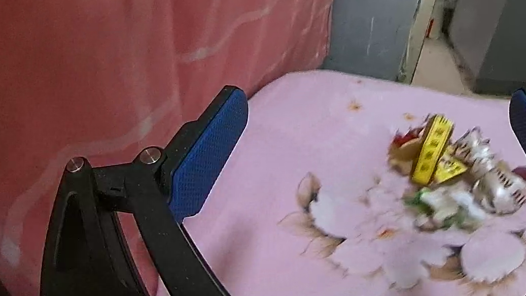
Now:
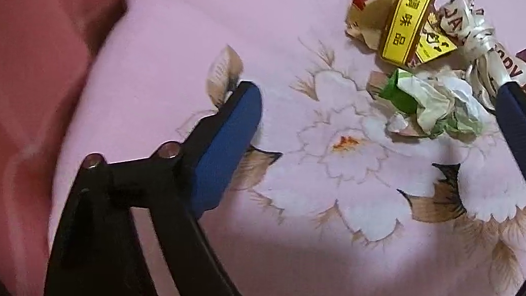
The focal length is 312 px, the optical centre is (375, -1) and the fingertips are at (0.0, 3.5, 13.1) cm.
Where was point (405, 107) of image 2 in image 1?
[426, 210]
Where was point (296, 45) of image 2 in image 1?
[354, 171]
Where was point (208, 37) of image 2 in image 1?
[291, 163]
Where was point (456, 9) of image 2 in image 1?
[467, 143]
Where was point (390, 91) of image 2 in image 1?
[416, 201]
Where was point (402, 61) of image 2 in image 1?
[426, 181]
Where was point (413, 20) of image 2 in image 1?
[434, 154]
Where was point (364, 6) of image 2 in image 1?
[400, 146]
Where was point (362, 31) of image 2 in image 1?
[399, 162]
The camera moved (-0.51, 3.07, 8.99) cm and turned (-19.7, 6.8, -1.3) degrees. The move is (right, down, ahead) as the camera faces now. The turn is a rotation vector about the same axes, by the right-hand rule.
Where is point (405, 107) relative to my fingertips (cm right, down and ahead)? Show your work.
In image 1: (426, 210)
Lens distortion: too large to triangulate
Depth by eye ≈ 13.7 cm
Right of the camera ≈ 1.4 cm
Down from the camera ≈ 4.9 cm
From the fingertips = (right, down, depth) − fingertips = (1.4, 4.9, 13.7) − (0.0, 3.5, 13.1) = (1.4, 1.4, 0.6) cm
Would closing now pinch that exact spot? maybe
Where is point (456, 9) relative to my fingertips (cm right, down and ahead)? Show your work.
In image 1: (467, 143)
Lens distortion: too large to triangulate
Depth by eye ≈ 20.5 cm
Right of the camera = (x − centre x) × depth ÷ focal length = (456 − 375) × 20.5 ÷ 312 = 5.3 cm
Down from the camera = (y − centre y) × depth ÷ focal length = (9 − (-1)) × 20.5 ÷ 312 = 0.7 cm
From the fingertips = (right, down, depth) − fingertips = (5.3, 0.7, 20.5) − (0.0, 3.5, 13.1) = (5.3, -2.8, 7.4) cm
Would closing now pinch that exact spot? no
